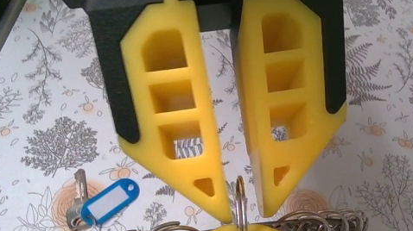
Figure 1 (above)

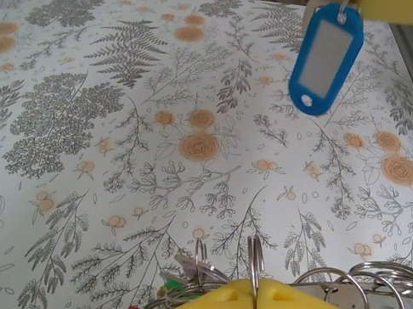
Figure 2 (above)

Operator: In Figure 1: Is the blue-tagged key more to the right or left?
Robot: Left
